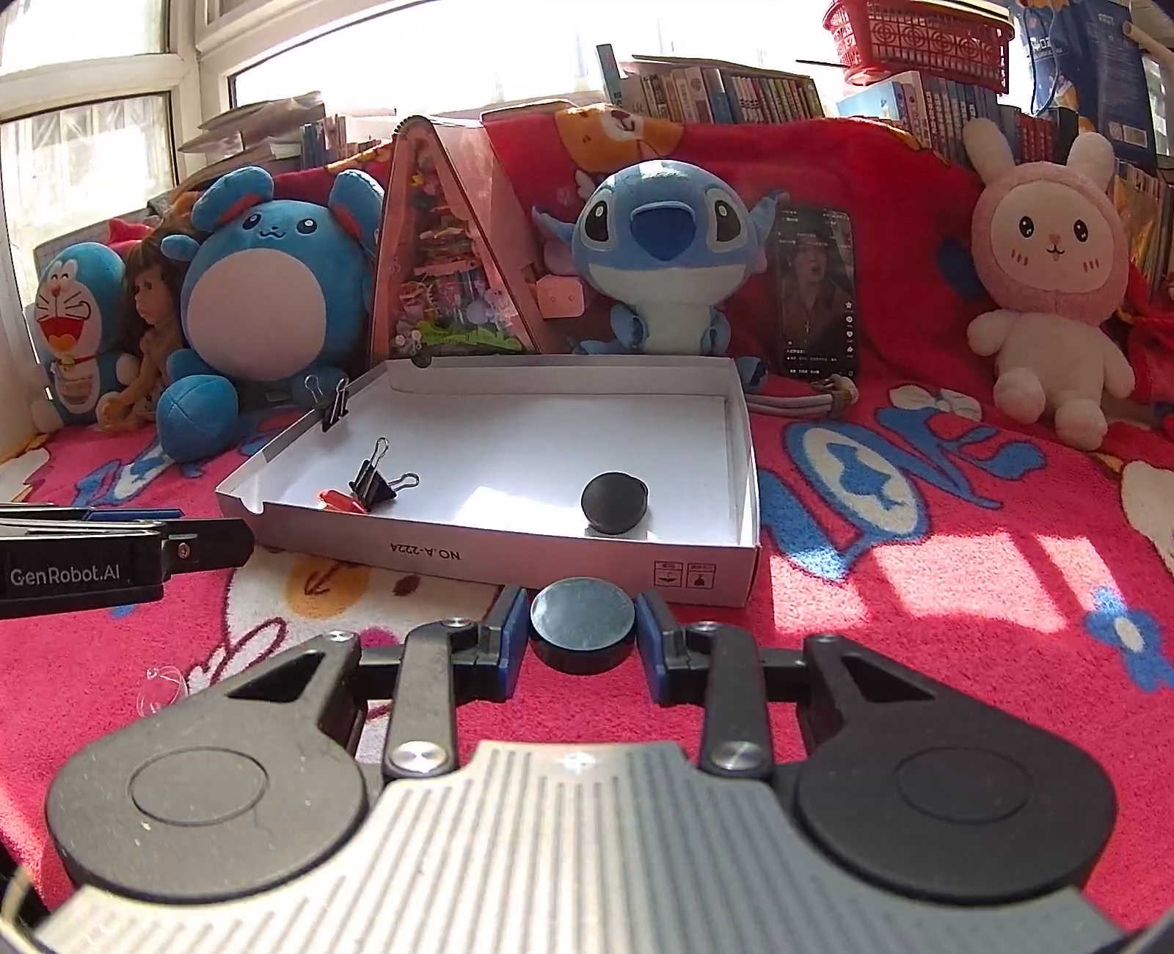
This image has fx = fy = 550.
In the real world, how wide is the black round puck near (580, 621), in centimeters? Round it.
Close to 2 centimeters.
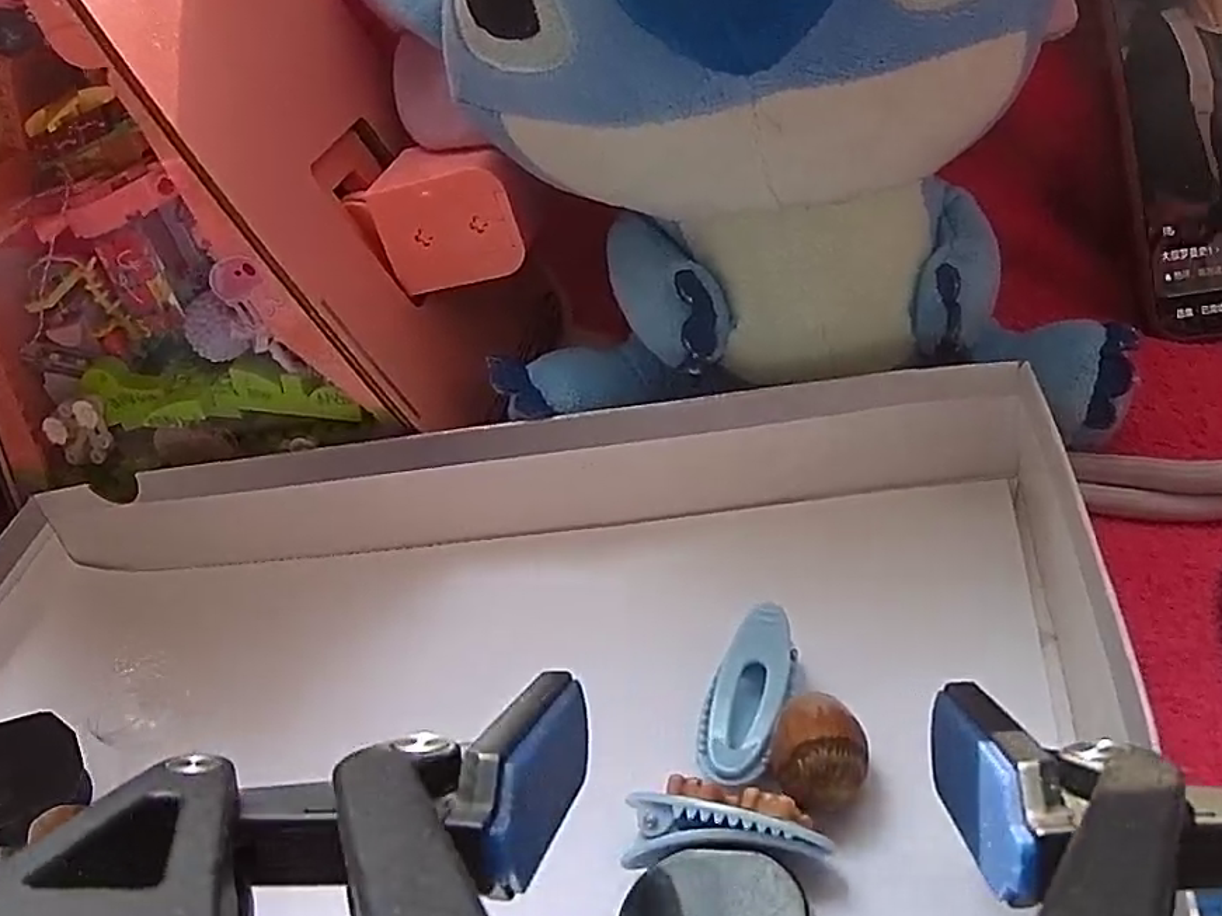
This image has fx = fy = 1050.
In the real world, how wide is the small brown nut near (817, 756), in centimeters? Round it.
Close to 2 centimeters.
